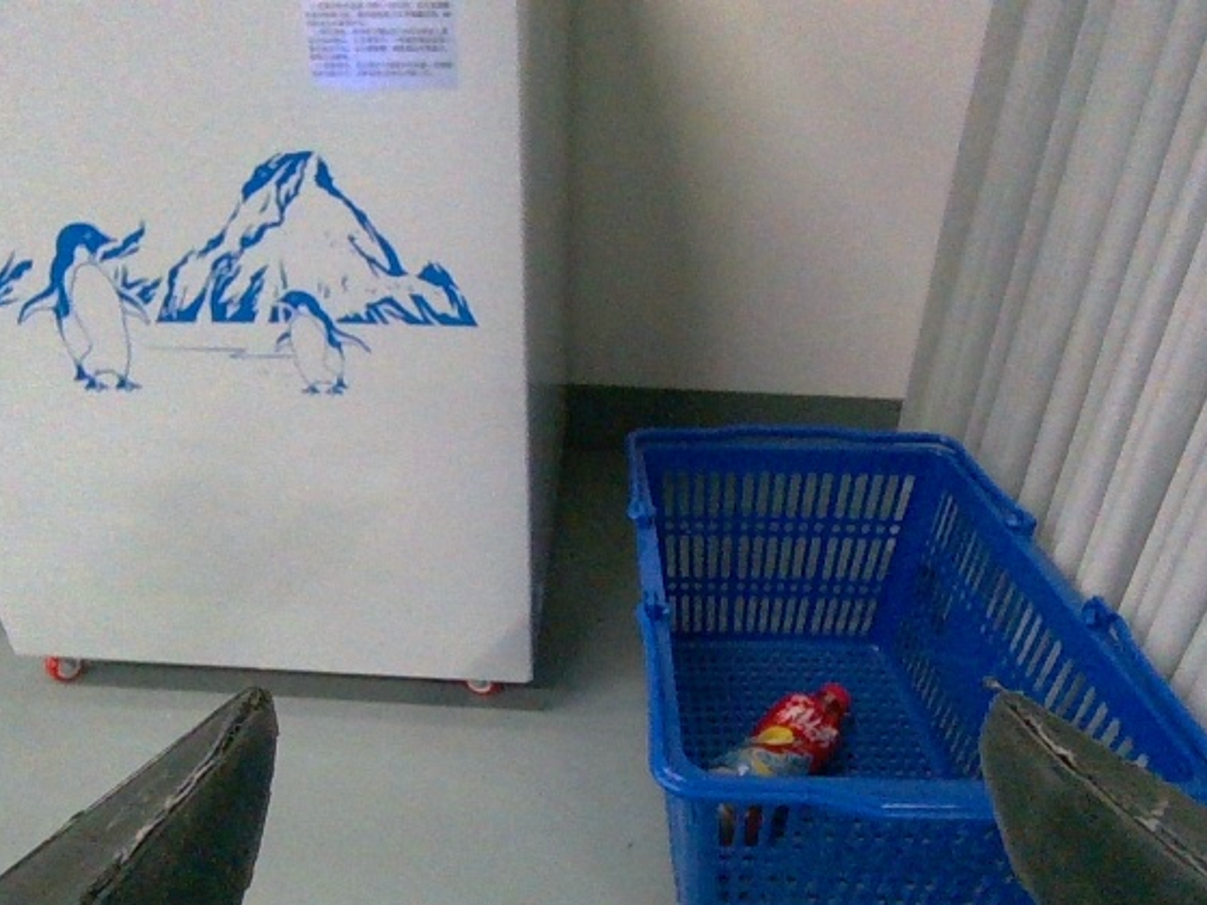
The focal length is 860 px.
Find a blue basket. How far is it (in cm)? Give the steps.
Location: (851, 886)
Opposite edges: (648, 713), (1165, 680)
Size in the image = √((1165 - 648)² + (713 - 680)²) = 518 px
Physical size ≈ 32.9 cm
Distance = focal length × physical size / size in the image = 860 × 32.9 / 518 = 54.6 cm
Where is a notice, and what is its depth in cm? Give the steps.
Location: (383, 37)
Opposite edges: (307, 45), (456, 45)
Size in the image = 456 - 307 = 149 px
Physical size ≈ 9.6 cm
Distance = focal length × physical size / size in the image = 860 × 9.6 / 149 = 55.4 cm
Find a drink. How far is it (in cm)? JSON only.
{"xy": [793, 731], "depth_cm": 76.1}
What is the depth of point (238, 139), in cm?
57.6
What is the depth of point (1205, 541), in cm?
54.2
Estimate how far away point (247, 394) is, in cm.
67.8
